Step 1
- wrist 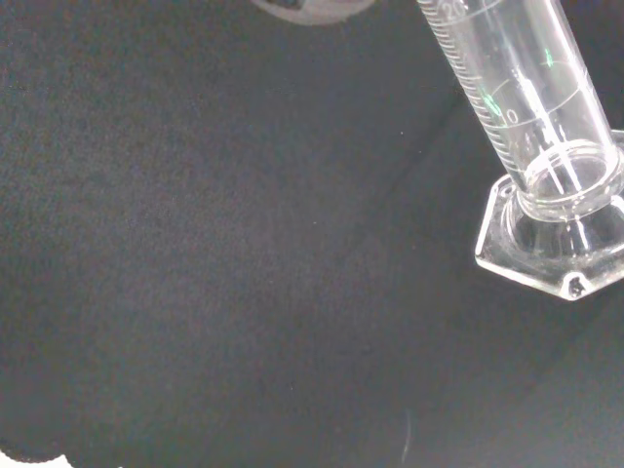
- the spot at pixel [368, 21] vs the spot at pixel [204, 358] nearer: The spot at pixel [368, 21]
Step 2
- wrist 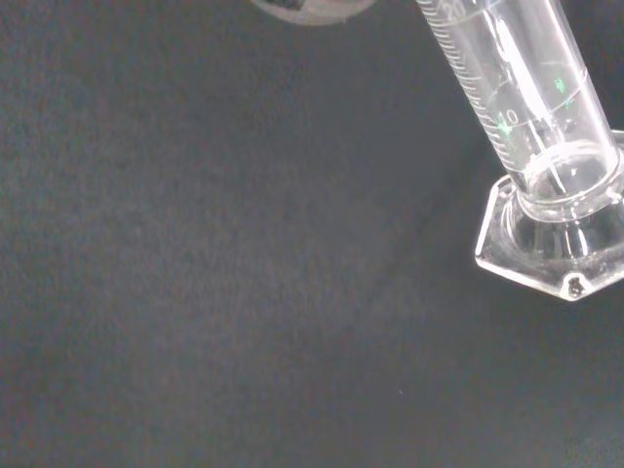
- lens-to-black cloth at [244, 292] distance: 330 mm
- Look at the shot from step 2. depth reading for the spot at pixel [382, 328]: 366 mm
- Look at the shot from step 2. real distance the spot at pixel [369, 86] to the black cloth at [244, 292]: 130 mm
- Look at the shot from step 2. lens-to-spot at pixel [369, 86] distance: 308 mm
